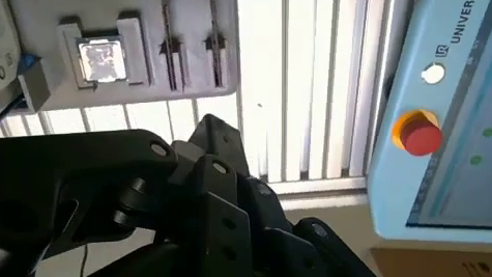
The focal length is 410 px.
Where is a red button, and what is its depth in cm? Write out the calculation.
Position in the image: (421, 134)
Edge pixels: (407, 123), (434, 151)
Size in pixels = sqrt((434 - 407)^2 + (151 - 123)^2) = 39 px
Real size: about 3.2 cm
Distance = focal length * real size / size in pixels = 410 * 3.2 / 39 = 33.6 cm
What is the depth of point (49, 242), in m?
0.072
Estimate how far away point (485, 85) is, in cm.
32.2
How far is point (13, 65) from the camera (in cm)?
31.1
